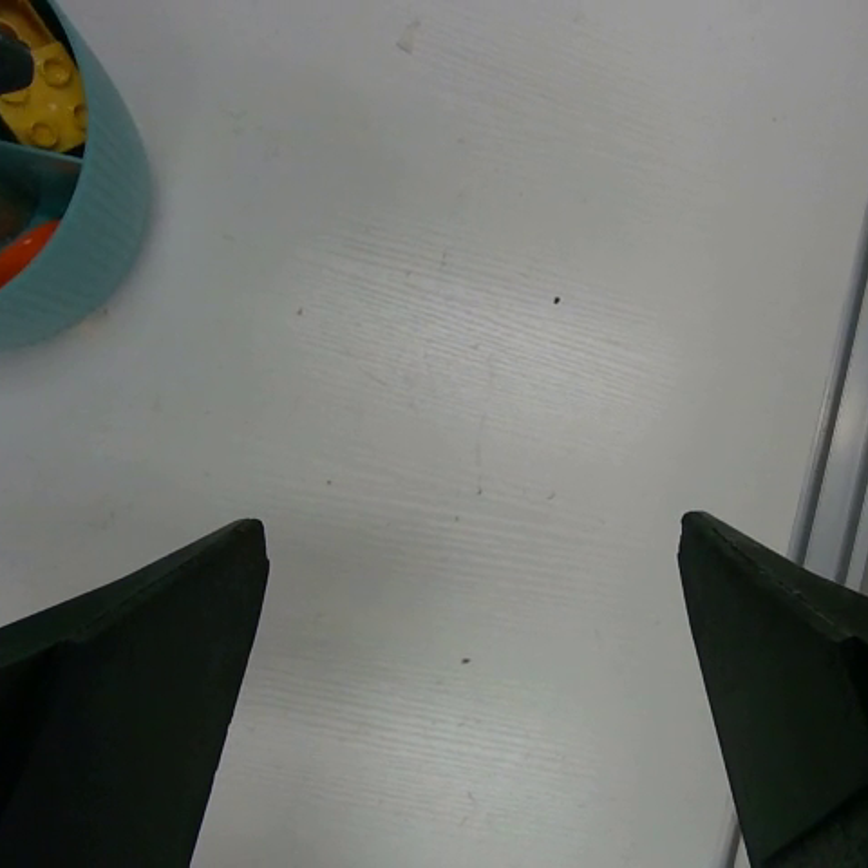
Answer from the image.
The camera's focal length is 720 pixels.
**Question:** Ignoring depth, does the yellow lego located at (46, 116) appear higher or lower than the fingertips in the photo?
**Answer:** higher

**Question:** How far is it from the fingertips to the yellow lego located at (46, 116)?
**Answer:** 0.229 meters

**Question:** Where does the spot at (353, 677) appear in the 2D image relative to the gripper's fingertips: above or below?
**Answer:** below

